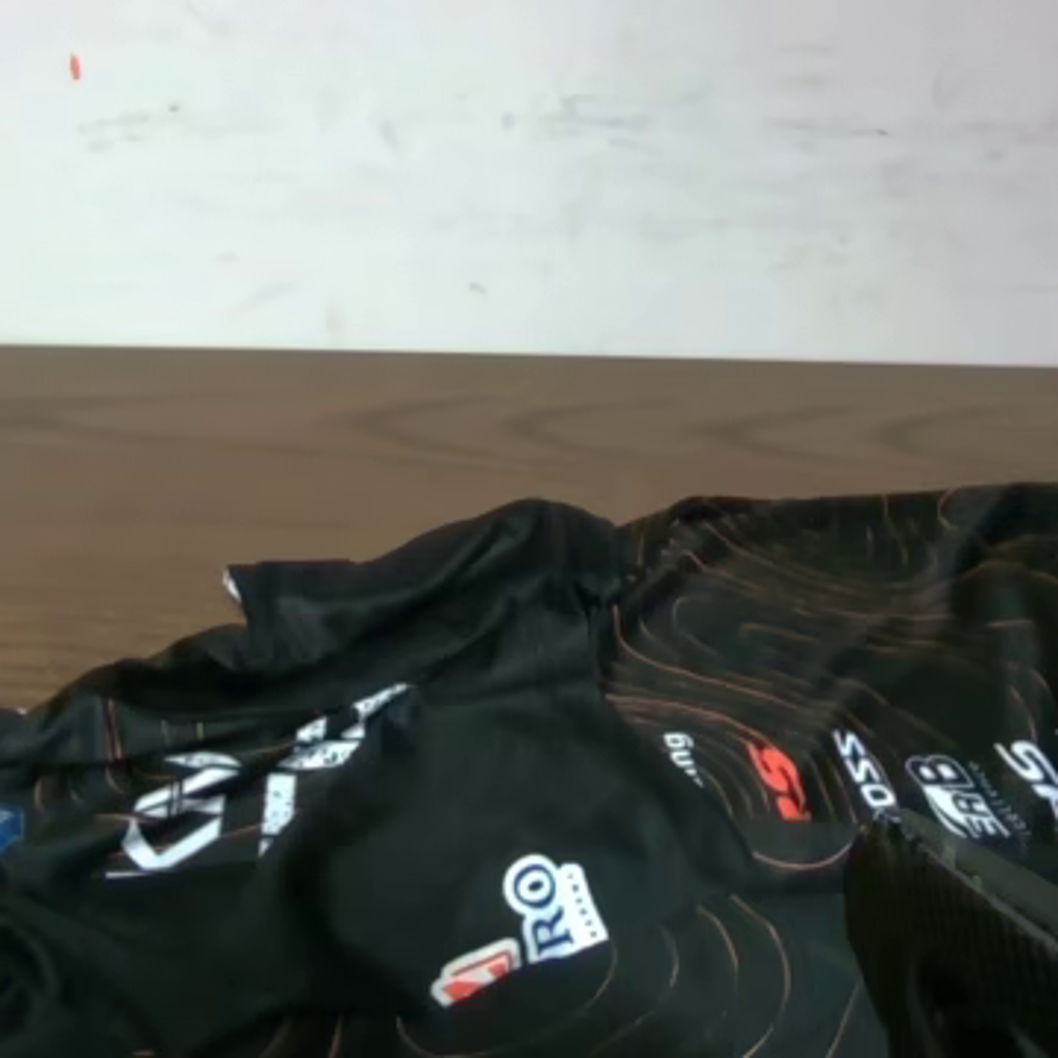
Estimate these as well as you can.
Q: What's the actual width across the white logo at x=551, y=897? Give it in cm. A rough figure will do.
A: approximately 2 centimetres
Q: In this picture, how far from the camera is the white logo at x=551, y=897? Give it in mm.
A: approximately 277 millimetres
